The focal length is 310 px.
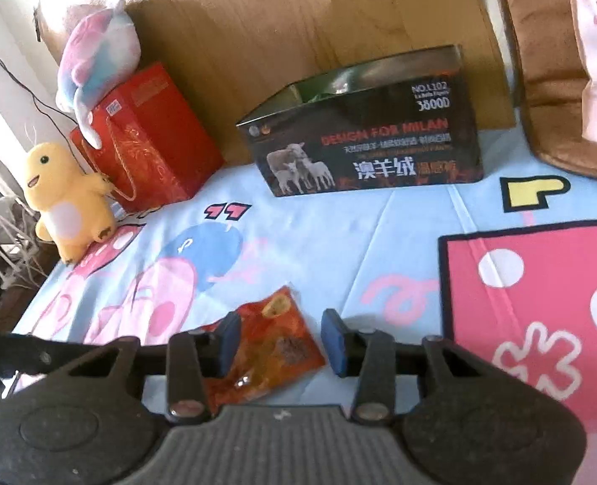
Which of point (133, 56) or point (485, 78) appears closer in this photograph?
point (485, 78)

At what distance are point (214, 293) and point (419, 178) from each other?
0.17 meters

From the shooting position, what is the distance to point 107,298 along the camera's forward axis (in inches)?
11.58

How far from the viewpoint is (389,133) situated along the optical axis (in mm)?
202

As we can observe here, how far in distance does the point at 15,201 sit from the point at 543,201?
3.778ft

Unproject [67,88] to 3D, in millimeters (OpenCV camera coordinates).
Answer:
(-302, -207, 292)

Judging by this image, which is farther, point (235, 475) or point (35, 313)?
point (35, 313)

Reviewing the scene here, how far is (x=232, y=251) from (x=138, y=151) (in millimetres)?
244

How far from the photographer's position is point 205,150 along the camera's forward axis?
0.44 meters

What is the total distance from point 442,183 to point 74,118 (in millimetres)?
817

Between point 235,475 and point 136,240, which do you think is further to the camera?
point 136,240

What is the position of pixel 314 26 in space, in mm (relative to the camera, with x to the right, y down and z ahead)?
(20, -231, 278)

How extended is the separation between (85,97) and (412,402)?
18.00 inches

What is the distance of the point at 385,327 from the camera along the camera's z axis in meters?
0.14

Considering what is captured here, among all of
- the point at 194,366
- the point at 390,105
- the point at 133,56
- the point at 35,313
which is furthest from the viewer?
the point at 35,313

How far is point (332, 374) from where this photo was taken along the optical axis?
5.37 inches

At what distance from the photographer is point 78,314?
291 mm

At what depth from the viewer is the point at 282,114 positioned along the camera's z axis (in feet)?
0.76

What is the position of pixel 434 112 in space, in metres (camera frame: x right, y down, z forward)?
(0.088, -0.083, 0.176)

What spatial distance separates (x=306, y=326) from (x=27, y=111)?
843 millimetres

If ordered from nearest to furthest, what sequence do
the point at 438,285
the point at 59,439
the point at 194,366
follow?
the point at 59,439 → the point at 194,366 → the point at 438,285

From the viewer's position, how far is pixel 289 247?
22.7 cm

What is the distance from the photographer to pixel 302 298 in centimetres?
18.3
